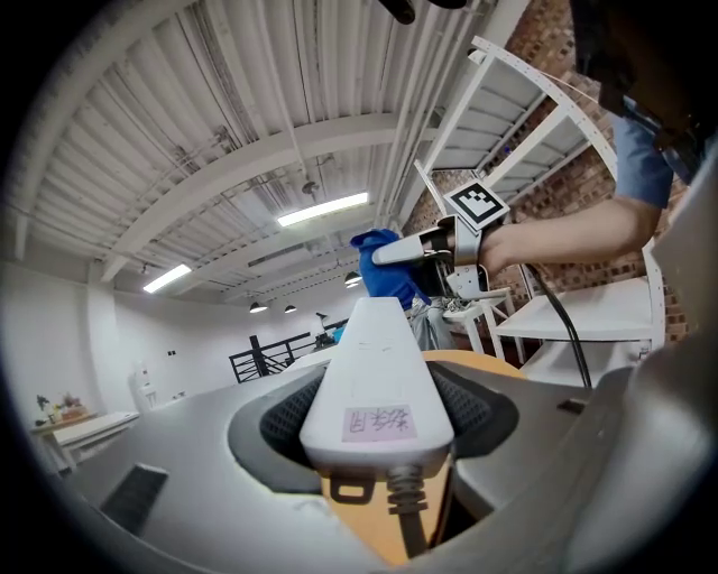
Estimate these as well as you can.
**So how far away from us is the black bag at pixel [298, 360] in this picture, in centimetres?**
Not found.

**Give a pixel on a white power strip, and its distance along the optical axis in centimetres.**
[376, 376], 8.7 centimeters

